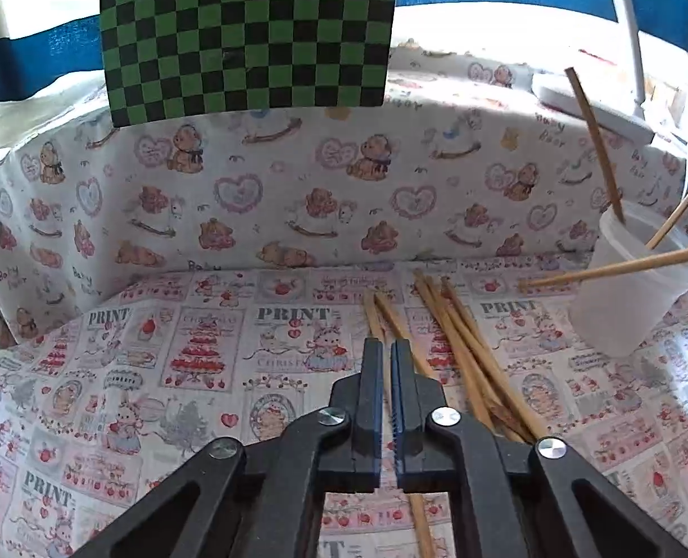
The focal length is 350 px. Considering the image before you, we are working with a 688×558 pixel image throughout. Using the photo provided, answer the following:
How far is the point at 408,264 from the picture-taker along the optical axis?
300 mm

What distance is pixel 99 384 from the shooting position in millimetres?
202

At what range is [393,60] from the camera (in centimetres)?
27.5

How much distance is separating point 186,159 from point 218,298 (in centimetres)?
11.1

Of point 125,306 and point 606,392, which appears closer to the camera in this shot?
point 606,392

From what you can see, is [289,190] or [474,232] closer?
[289,190]

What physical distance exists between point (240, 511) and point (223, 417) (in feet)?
0.473

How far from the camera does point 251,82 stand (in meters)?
0.167

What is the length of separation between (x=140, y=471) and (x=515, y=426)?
228 millimetres

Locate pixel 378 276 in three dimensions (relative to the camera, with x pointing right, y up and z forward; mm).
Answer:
(29, 2, 289)

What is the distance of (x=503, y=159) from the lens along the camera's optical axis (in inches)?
9.32

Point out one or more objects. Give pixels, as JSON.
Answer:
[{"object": "clear plastic cup", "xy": [636, 289]}]

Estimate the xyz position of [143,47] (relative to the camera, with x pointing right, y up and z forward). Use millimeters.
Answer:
(-119, 127, 138)

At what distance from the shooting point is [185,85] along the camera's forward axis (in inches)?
6.35

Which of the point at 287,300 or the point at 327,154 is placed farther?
the point at 287,300

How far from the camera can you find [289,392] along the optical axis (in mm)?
208

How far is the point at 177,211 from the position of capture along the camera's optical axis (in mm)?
240

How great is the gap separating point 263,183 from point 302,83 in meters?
0.083
